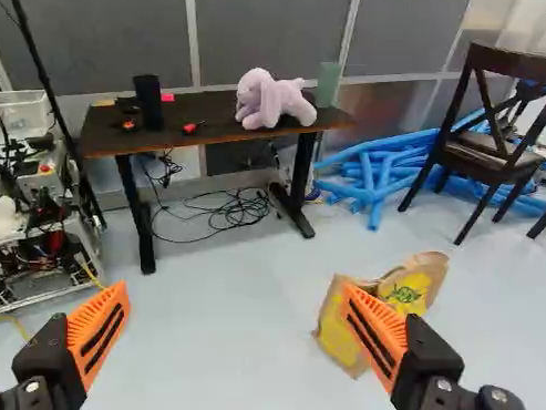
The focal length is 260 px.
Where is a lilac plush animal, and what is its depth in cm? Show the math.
Pixel: (276, 100)
Edges: (237, 98), (305, 98)
Size in the image = 305 - 237 = 68 px
Actual size ≈ 25.6 cm
Distance = focal length * actual size / size in the image = 260 * 25.6 / 68 = 97.9 cm
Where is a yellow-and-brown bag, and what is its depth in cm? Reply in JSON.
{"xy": [418, 289], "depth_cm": 100.9}
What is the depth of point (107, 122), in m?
1.053
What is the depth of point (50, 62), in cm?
115.4
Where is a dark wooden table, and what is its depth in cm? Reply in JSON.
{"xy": [110, 136], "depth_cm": 95.7}
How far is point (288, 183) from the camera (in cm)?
178.2
